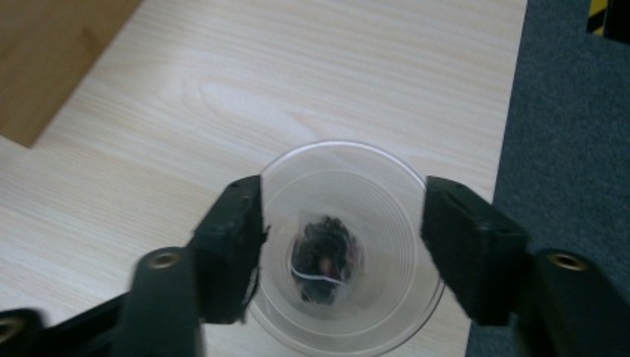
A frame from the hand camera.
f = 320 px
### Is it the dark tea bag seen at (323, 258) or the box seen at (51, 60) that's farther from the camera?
the box

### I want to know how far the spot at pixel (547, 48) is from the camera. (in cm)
approximately 109.7 cm

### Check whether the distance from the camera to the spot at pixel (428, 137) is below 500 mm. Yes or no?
yes

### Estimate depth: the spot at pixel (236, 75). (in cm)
approximately 23.7 cm

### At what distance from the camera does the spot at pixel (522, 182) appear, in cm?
approximately 94.6 cm

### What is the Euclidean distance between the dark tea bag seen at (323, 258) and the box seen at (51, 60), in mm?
approximately 214 mm

